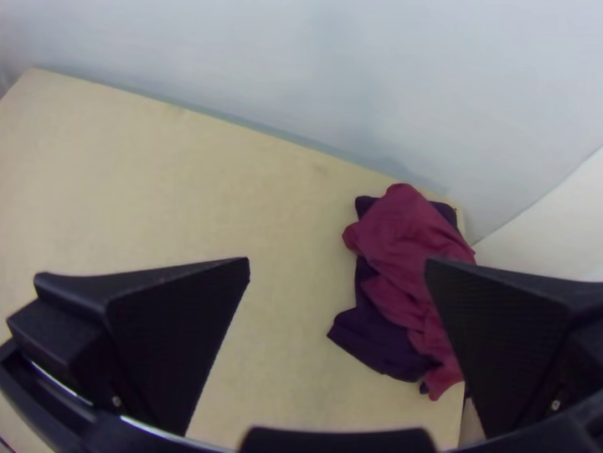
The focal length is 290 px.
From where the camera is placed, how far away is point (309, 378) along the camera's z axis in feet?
1.142

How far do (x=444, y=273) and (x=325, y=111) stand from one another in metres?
0.475

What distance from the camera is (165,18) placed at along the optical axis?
1.199 feet

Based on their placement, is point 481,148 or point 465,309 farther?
point 481,148

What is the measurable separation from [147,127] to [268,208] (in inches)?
10.87

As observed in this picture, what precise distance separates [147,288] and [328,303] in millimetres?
362

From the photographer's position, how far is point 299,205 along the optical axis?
0.457 metres

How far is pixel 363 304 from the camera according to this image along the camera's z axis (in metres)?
0.387

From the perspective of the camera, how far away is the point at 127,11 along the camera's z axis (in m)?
0.347

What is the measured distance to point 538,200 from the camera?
23.08 inches

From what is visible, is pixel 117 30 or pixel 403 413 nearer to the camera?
pixel 403 413

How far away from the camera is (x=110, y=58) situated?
1.463 ft

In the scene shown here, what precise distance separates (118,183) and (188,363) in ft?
1.428

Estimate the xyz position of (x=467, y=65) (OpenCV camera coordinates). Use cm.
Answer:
(26.1, -25.4, 35.1)

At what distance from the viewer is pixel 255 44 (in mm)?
401

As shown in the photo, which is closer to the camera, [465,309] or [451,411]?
[465,309]

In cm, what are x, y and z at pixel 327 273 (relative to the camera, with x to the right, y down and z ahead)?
(3.8, 6.9, 42.0)

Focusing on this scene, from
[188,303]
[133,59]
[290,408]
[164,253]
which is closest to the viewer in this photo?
[188,303]

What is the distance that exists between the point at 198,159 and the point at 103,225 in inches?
7.61

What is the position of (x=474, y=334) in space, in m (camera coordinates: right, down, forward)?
(0.048, 0.033, 0.068)

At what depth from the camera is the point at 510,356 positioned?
0.168 feet

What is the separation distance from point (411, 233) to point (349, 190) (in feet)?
0.473

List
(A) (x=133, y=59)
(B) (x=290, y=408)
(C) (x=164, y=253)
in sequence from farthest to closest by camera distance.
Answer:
1. (A) (x=133, y=59)
2. (C) (x=164, y=253)
3. (B) (x=290, y=408)
